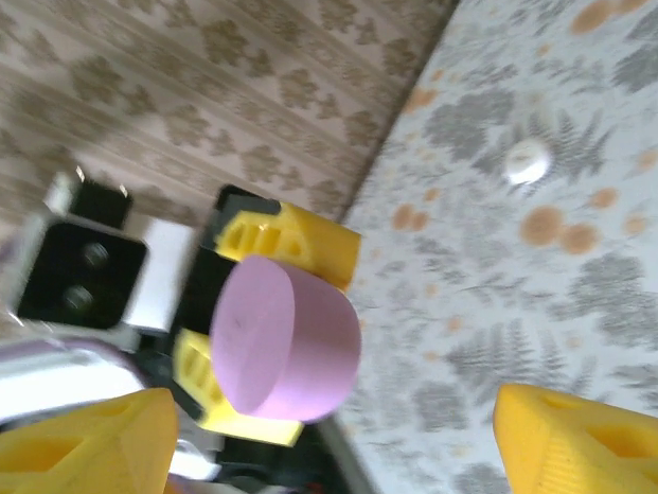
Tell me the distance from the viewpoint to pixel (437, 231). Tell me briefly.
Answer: Roughly 512 millimeters.
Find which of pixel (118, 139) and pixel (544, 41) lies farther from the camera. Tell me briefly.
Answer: Probably pixel (118, 139).
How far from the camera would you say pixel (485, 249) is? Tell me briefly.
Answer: Roughly 439 millimeters from the viewpoint.
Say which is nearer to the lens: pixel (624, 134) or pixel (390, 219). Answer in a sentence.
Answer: Pixel (624, 134) is closer.
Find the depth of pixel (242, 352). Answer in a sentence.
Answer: The depth is 109 millimeters.
